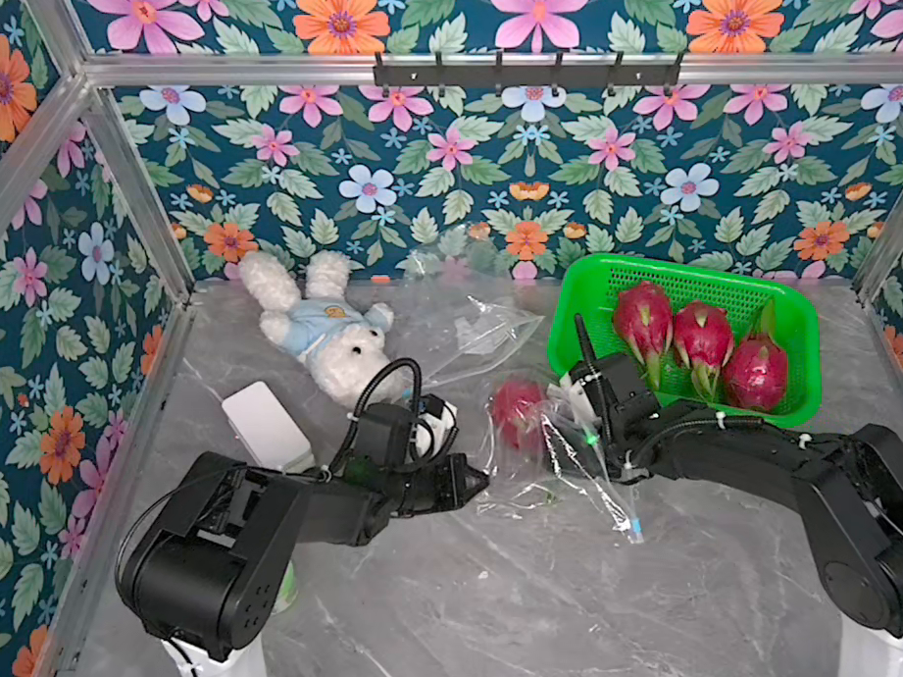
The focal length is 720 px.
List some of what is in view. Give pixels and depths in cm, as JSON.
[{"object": "pink dragon fruit in right bag", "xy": [704, 333], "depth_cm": 103.9}, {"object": "black hook rail", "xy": [438, 74], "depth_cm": 92.7}, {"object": "white plush bear toy", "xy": [316, 319], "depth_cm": 105.4}]
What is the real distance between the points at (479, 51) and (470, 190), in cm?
22.7
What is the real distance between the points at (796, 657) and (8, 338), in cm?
100.6
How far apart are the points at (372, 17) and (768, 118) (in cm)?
56.5
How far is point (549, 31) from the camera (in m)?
0.924
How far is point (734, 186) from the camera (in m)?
1.116
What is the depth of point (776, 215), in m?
1.157
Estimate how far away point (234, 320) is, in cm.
118.3
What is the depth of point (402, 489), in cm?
83.3
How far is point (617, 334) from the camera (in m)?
1.112
